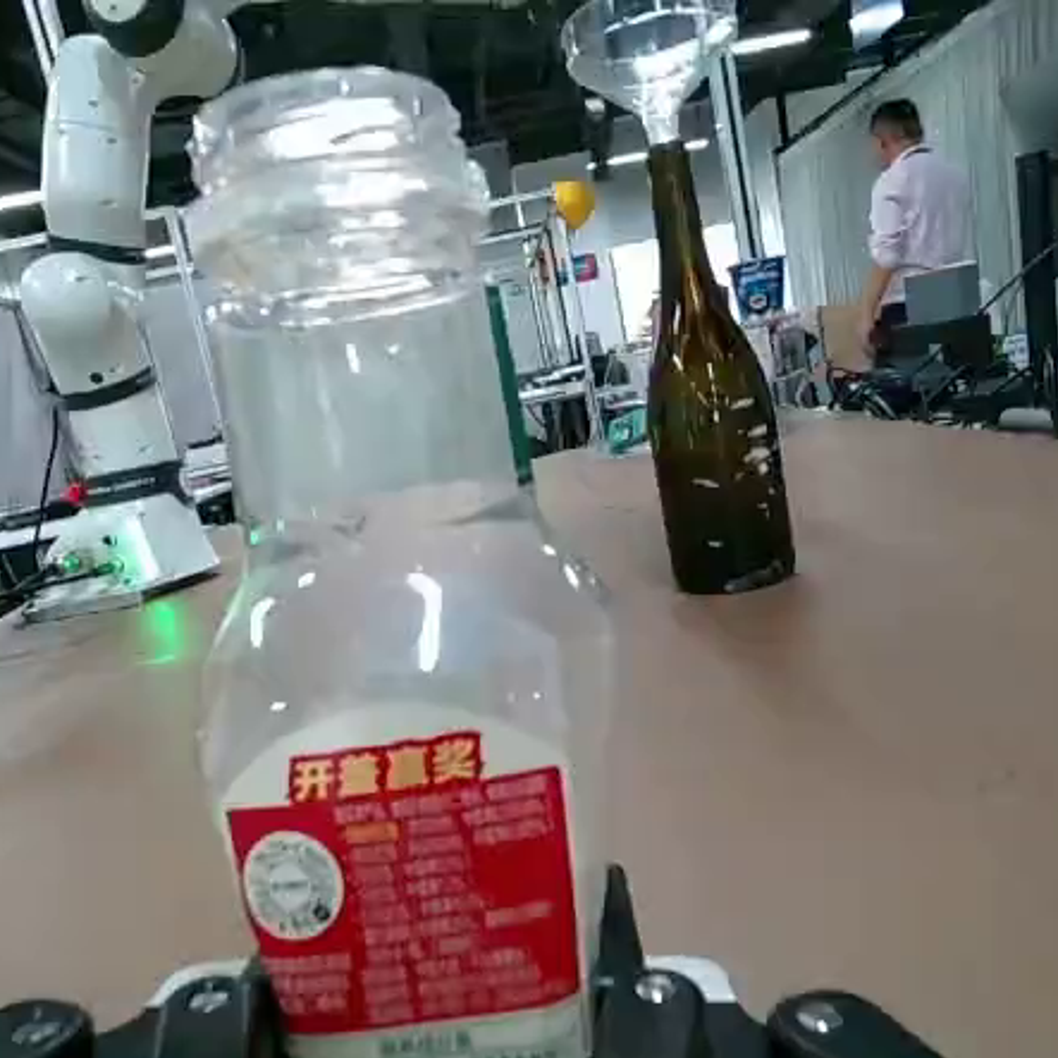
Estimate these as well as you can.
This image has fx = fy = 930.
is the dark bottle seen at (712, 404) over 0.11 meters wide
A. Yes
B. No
B
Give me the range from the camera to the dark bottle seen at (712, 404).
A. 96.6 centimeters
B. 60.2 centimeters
B
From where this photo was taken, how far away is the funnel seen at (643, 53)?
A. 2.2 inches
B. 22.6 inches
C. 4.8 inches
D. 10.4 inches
B
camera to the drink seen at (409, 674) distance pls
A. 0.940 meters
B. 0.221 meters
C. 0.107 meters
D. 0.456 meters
C
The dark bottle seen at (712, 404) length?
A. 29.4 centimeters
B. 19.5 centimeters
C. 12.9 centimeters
A
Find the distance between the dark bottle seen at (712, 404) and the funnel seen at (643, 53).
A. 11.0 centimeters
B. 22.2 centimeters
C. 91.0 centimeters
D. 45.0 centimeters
B
